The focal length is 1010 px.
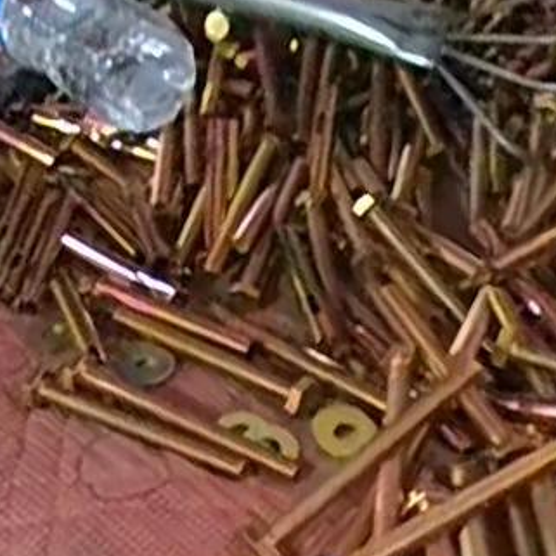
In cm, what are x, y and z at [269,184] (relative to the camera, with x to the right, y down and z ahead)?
(-0.5, -4.7, 51.4)

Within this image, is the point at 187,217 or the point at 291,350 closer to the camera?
the point at 291,350

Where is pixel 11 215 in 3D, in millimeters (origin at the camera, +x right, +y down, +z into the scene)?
(-137, -32, 515)

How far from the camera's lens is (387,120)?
1.872ft

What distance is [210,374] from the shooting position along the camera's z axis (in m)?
0.435

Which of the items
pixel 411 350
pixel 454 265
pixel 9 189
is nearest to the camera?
pixel 411 350

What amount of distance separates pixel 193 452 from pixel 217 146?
0.197 meters

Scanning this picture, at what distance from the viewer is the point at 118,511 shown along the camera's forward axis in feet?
1.207

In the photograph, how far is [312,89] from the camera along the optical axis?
574mm

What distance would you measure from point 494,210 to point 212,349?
17.7 cm

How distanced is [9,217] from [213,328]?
13.3 cm

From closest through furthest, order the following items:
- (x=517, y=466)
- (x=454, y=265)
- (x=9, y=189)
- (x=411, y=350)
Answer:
(x=517, y=466) < (x=411, y=350) < (x=454, y=265) < (x=9, y=189)

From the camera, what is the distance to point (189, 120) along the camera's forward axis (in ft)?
1.853

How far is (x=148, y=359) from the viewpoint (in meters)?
0.434

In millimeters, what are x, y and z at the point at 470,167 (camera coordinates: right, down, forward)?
(101, -58, 544)

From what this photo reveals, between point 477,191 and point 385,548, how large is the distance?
25.2 cm

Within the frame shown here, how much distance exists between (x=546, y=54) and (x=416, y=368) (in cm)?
20.6

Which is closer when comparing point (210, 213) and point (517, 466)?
point (517, 466)

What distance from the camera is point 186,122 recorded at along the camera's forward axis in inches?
22.24

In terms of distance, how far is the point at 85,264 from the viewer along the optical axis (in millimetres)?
480

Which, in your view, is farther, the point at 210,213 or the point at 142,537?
the point at 210,213

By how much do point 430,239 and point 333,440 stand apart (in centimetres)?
11.4

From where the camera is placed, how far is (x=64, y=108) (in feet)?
1.950
